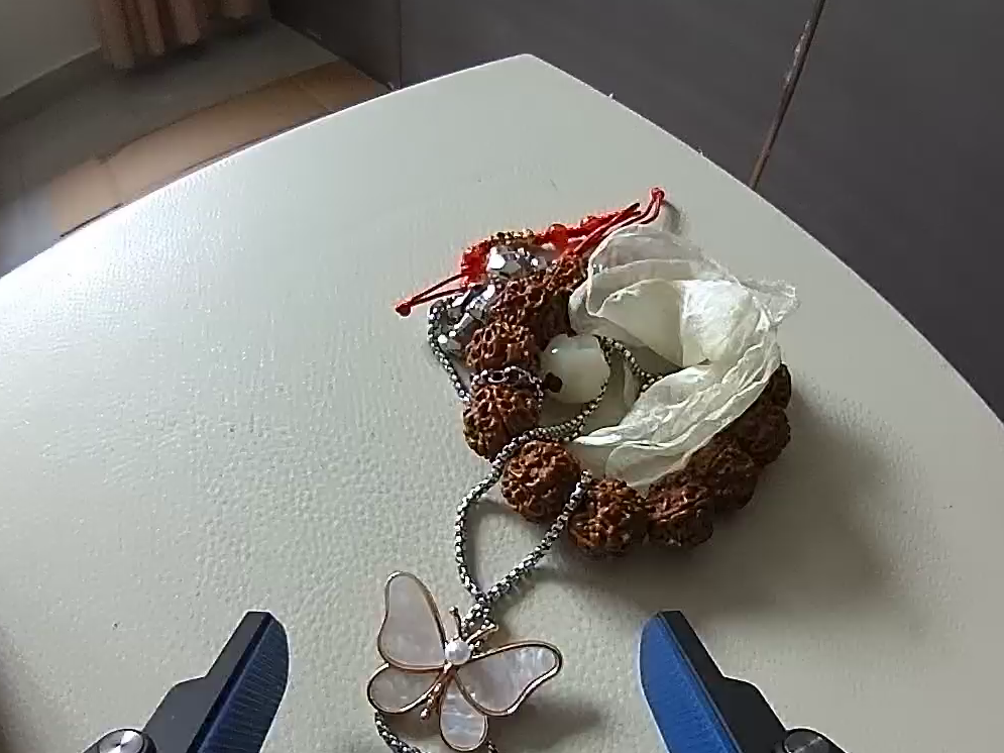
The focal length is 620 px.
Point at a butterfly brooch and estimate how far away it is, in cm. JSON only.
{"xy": [430, 672], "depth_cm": 12.8}
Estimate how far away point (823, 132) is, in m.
0.449
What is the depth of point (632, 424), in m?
0.141
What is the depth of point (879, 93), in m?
0.375
